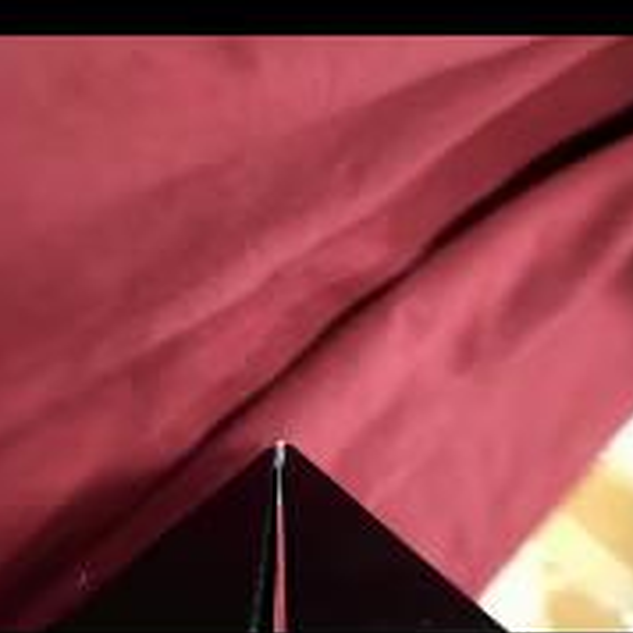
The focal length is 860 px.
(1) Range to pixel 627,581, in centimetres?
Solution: 40.1cm
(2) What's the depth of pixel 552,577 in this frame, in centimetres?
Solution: 35.0cm
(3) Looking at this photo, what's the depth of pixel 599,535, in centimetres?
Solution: 36.9cm
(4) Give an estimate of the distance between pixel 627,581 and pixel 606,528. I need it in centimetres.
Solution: 4.8cm
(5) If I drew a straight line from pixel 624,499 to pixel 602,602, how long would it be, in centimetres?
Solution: 5.1cm
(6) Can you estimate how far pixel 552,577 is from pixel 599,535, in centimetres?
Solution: 3.4cm
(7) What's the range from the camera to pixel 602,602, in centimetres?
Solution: 38.7cm
